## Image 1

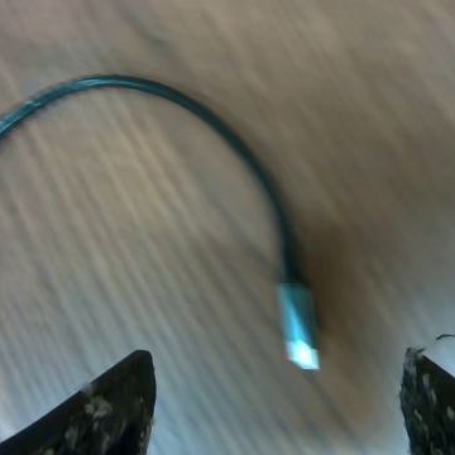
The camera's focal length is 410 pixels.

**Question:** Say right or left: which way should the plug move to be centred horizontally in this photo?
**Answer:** left

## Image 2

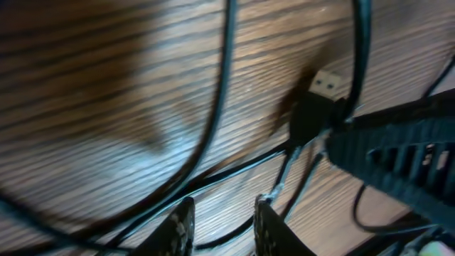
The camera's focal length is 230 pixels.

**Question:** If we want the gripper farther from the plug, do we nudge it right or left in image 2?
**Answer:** left

